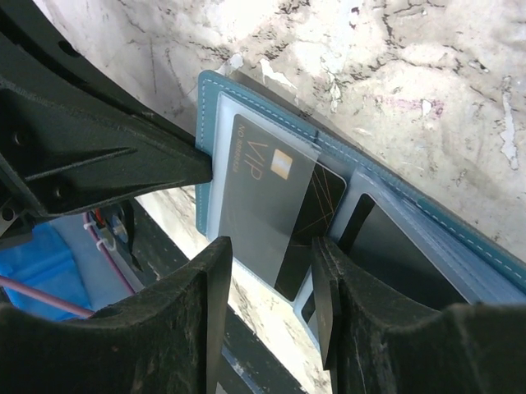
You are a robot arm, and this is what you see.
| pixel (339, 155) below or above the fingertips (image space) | above |
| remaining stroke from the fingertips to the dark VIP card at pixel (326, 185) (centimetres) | 0.7 |
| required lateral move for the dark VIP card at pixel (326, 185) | right |
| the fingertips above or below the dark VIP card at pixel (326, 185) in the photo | below |
